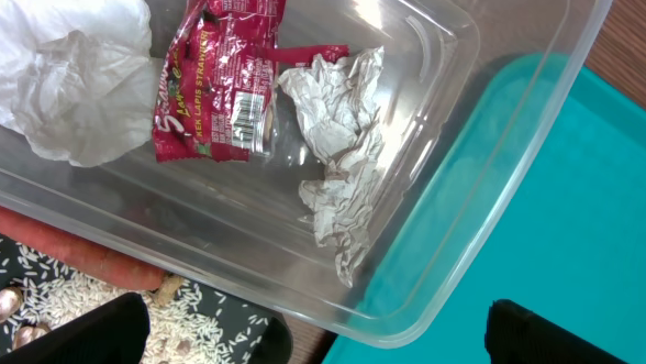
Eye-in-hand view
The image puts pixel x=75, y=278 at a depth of 226 mm.
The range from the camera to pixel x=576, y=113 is 264 mm.
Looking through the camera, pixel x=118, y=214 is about 214 mm away.
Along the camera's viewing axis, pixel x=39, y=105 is 147 mm out.
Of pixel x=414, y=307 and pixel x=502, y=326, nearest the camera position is pixel x=502, y=326.
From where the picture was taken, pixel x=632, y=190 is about 284 mm away.
